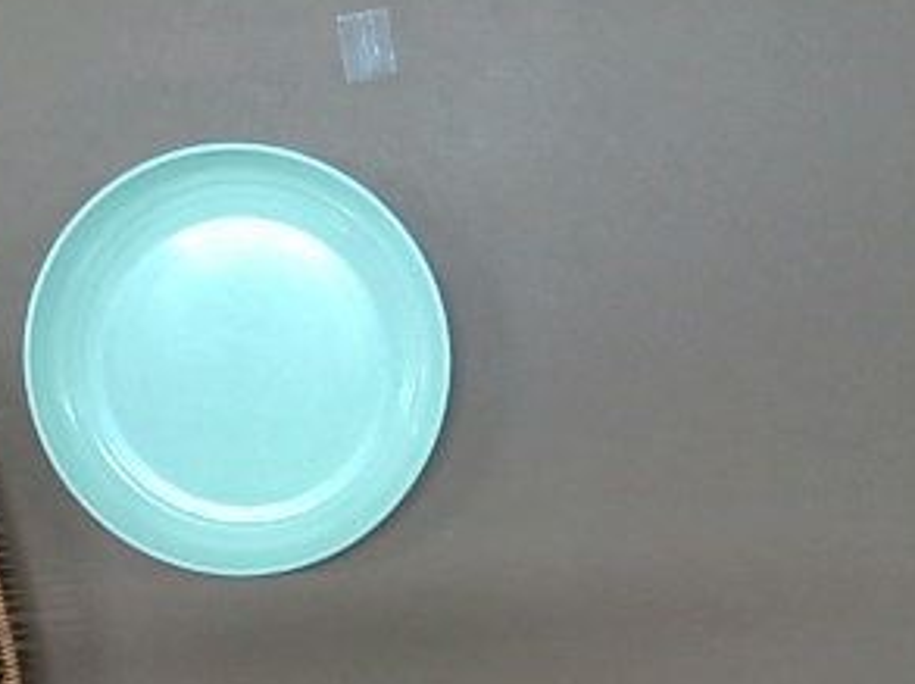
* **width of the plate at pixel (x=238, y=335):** 20 centimetres
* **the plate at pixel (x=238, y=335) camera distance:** 58 centimetres
